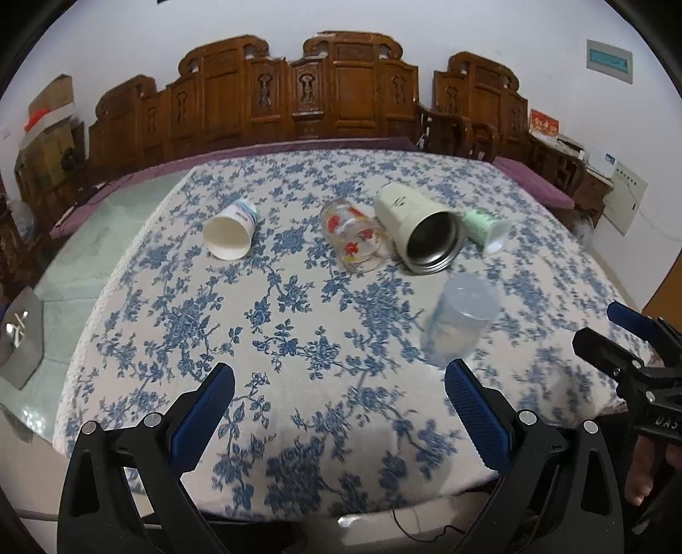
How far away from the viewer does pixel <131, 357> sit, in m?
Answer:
0.23 m, roughly.
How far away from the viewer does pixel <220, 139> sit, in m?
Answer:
1.14 m, roughly.
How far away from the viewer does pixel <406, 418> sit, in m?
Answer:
0.21 m, roughly.
